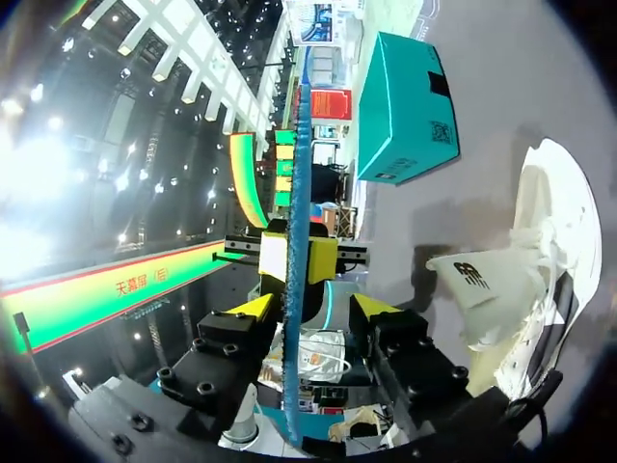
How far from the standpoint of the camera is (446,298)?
0.294 m

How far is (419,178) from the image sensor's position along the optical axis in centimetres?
46.2

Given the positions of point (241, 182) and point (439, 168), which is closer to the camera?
point (439, 168)

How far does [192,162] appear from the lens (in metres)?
5.576

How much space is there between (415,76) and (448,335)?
0.478 m

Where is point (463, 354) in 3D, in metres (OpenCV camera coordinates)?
(0.232, 0.205, 0.200)

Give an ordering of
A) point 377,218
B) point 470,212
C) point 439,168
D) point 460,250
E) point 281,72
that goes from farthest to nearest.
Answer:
point 281,72 → point 377,218 → point 439,168 → point 460,250 → point 470,212

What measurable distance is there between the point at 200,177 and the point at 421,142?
7147mm

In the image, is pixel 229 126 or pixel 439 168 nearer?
pixel 439 168

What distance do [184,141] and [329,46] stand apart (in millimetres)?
6454

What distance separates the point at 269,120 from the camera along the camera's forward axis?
25.879 feet

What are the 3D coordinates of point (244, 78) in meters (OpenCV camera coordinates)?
(-2.873, -6.004, 6.703)

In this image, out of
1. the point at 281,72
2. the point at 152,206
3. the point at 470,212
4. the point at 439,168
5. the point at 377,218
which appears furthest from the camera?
the point at 281,72

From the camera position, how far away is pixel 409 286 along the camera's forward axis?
1.539ft

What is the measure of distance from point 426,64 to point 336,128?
312.93 inches

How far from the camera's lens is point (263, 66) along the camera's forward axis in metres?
6.917

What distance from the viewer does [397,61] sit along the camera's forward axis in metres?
0.283

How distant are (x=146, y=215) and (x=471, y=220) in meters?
6.184

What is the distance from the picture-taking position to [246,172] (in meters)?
7.288

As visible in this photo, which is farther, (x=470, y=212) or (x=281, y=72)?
(x=281, y=72)

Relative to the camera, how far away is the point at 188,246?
19.444 ft

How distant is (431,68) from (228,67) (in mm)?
8414

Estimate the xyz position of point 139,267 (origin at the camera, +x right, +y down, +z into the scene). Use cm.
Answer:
(-451.2, 119.5, 379.1)
